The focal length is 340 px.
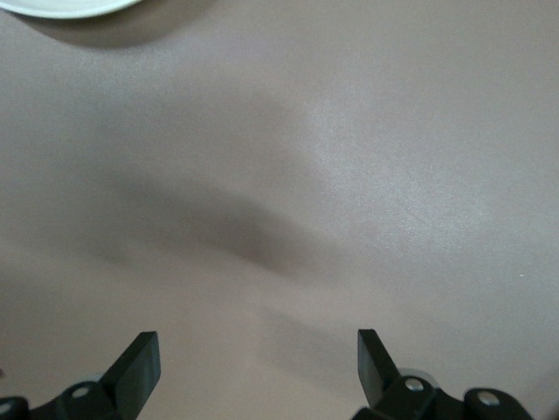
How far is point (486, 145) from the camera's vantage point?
0.703ft

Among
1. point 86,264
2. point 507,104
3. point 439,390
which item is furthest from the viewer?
point 86,264

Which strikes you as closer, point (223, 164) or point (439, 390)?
point (439, 390)

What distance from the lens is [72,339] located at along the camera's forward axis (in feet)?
0.788

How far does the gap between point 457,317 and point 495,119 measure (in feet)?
0.443

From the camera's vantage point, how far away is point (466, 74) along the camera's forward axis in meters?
0.206

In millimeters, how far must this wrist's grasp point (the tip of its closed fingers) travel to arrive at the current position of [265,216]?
82

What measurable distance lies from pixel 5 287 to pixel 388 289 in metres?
0.265

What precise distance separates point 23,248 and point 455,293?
298 mm

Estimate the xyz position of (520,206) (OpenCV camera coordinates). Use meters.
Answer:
(0.158, -0.004, 0.221)

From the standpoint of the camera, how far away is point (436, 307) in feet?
0.771

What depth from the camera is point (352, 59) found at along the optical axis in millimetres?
205

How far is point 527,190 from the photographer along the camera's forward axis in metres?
0.220

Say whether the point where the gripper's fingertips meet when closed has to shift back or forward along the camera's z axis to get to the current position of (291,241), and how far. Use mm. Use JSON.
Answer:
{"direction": "forward", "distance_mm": 63}

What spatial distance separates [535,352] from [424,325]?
0.085 metres

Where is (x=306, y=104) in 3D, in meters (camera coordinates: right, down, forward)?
(0.015, -0.066, 0.210)

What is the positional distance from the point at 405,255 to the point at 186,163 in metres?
0.158

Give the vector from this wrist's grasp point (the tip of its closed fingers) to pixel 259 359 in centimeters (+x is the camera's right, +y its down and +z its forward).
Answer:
(-0.5, 4.7, 7.9)

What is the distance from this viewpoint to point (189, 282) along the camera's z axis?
0.232 metres

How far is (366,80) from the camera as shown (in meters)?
0.208

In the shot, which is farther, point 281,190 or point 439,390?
point 281,190

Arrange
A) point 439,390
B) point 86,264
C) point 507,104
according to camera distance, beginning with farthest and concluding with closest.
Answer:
1. point 86,264
2. point 507,104
3. point 439,390

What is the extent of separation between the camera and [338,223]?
8.82 inches

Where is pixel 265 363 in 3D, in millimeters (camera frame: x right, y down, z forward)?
(-12, 110, 243)

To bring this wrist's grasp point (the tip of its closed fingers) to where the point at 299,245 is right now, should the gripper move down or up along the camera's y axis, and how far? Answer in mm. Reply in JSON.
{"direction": "up", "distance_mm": 37}
